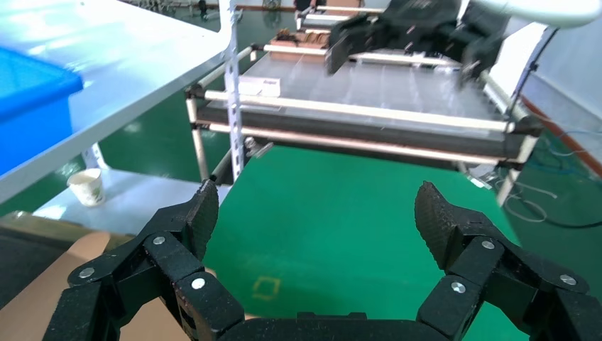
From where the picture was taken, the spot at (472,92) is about 1166 millimetres away.
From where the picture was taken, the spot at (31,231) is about 633 millimetres away.
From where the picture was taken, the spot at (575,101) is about 2341 millimetres away.
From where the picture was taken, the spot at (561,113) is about 2451 millimetres away.
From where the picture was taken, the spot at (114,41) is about 538 millimetres away.
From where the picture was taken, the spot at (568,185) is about 2030 millimetres away.
